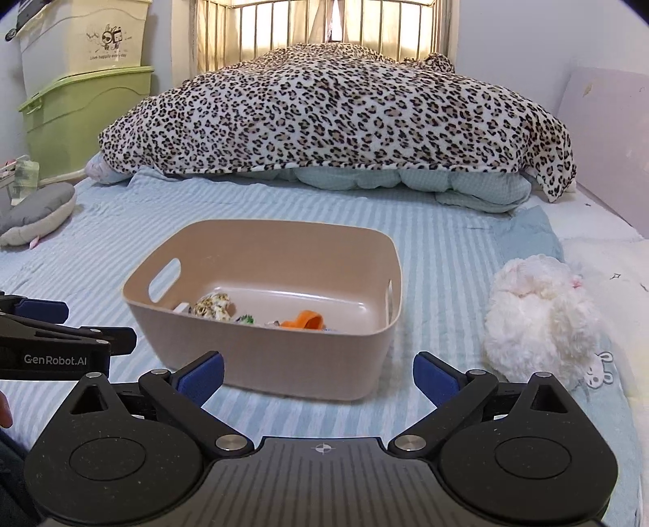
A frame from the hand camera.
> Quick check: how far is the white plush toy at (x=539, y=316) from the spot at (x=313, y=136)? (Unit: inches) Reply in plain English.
In the real scene, the white plush toy at (x=539, y=316) and the spot at (x=313, y=136) are separated by 26.0 inches, point to point.
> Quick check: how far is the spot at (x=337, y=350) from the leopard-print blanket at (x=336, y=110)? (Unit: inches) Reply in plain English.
In the real scene, the spot at (x=337, y=350) and the leopard-print blanket at (x=336, y=110) are separated by 25.6 inches, point to point.
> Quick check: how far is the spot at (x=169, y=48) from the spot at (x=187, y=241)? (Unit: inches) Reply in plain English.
In the real scene, the spot at (x=169, y=48) and the spot at (x=187, y=241) are separated by 60.5 inches, point to point.
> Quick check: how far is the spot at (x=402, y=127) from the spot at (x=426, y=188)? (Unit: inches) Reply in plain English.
In the real scene, the spot at (x=402, y=127) and the spot at (x=426, y=188) are separated by 8.2 inches, point to point.
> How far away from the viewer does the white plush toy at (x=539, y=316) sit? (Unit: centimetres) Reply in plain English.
The distance between the lens and the white plush toy at (x=539, y=316) is 30.0 centimetres.
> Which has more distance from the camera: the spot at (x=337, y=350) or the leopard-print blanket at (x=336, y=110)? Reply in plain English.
Of the pair the leopard-print blanket at (x=336, y=110) and the spot at (x=337, y=350), the one farther out is the leopard-print blanket at (x=336, y=110).
